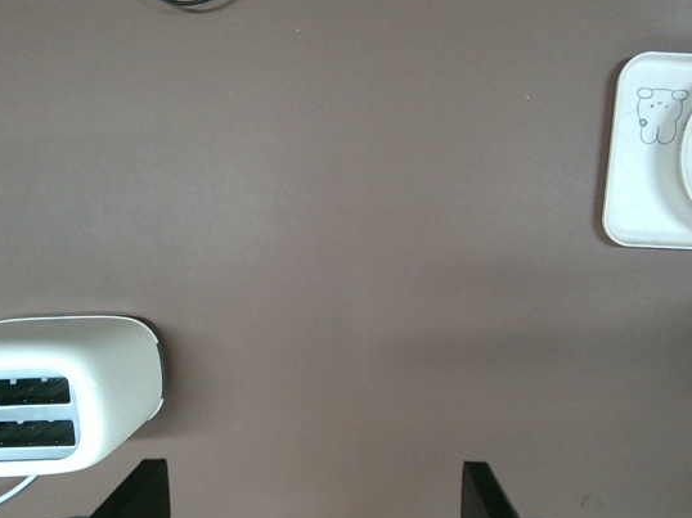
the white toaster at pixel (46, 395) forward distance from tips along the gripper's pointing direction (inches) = 13
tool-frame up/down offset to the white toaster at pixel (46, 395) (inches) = down 2
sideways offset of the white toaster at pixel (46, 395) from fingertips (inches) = left 11
